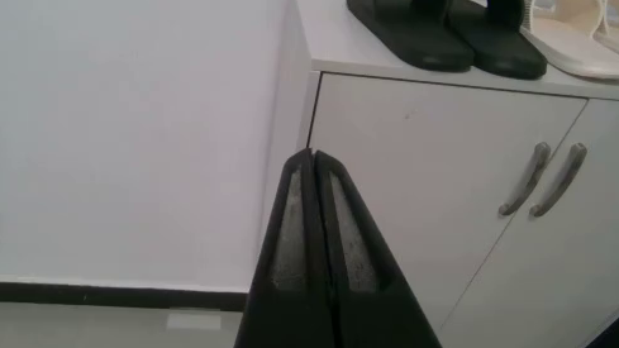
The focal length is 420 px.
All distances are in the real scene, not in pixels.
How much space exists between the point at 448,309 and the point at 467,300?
32 millimetres

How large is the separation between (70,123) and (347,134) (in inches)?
21.87

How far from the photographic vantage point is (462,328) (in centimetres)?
69.3

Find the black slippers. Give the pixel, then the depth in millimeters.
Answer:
(446,20), 482 millimeters

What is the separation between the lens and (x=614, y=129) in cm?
47.0

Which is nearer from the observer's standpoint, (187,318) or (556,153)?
(556,153)

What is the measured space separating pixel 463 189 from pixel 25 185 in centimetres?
80.2

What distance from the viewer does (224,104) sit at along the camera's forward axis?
0.726 m

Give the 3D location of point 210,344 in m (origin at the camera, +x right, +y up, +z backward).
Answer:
(-0.250, -0.428, -0.999)

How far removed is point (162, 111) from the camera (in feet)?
2.363

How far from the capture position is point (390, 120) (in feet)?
1.378

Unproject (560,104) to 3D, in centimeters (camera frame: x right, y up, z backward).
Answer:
(25.5, 7.1, -43.9)

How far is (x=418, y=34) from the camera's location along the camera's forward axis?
42.1 cm

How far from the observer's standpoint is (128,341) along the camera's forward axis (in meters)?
0.960

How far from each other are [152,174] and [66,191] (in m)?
0.186

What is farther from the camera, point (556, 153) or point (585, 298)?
point (585, 298)

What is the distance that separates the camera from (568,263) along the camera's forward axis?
608mm

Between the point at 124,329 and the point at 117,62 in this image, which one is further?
the point at 124,329
